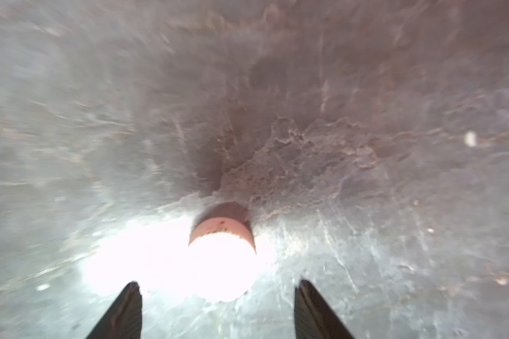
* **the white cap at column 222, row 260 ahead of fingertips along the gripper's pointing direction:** 2.6cm
